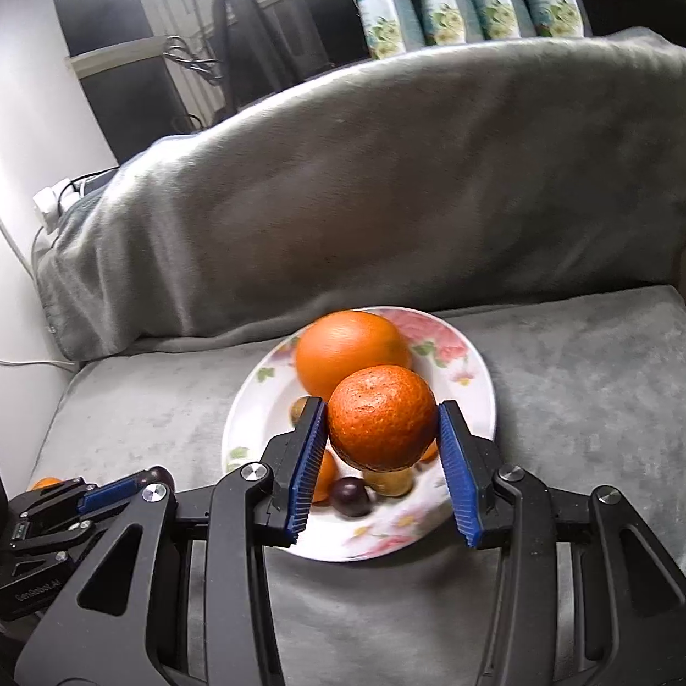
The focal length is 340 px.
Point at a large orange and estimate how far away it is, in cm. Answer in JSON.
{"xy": [349, 349], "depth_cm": 18.9}
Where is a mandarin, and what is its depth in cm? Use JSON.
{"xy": [380, 416], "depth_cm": 10.3}
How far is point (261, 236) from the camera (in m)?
0.24
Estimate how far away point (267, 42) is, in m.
0.21
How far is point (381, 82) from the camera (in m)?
0.16
